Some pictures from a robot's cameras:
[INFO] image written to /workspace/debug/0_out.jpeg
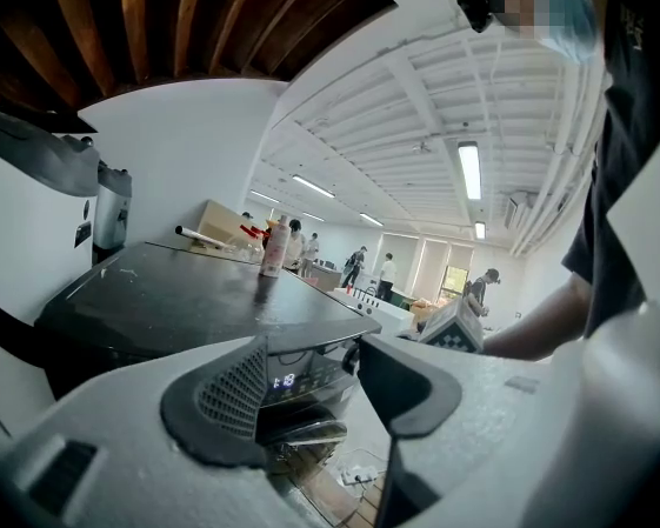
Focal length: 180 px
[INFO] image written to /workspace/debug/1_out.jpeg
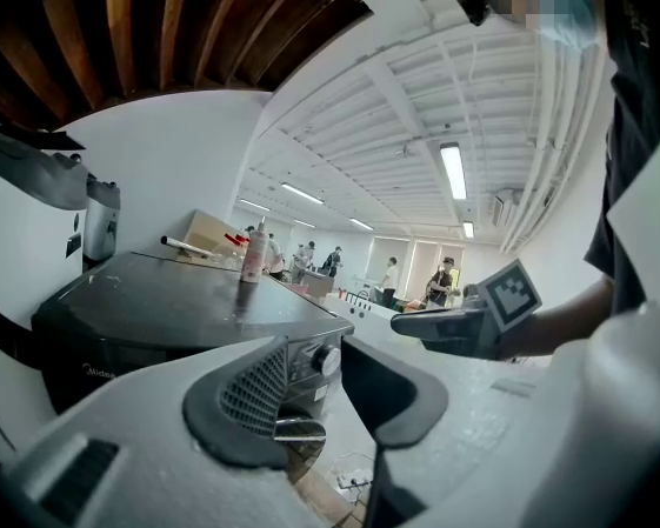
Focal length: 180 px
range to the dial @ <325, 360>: 34 cm
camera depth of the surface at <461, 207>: 312 cm
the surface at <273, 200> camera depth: 493 cm
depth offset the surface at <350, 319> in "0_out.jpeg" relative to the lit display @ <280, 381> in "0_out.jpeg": 19 cm
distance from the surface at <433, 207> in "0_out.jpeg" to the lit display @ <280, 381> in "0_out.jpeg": 457 cm
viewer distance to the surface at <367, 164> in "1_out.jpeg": 264 cm
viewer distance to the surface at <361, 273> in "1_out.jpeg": 480 cm
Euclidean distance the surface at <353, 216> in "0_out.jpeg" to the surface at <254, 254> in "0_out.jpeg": 426 cm
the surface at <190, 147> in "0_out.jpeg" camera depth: 97 cm
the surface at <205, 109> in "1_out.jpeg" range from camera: 97 cm
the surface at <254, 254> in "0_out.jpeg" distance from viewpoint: 95 cm
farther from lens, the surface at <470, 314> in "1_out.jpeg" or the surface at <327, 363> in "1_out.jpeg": the surface at <327, 363> in "1_out.jpeg"
